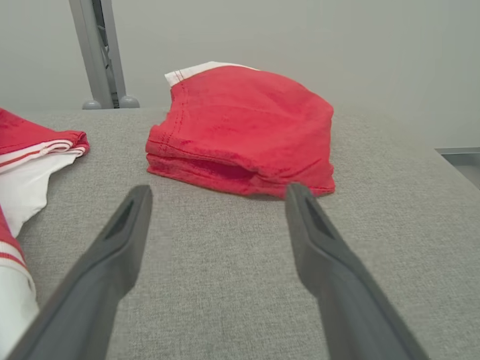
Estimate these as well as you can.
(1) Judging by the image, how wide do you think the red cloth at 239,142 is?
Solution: I'd say 5.8 inches.
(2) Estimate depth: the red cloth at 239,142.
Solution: Approximately 10.5 inches.
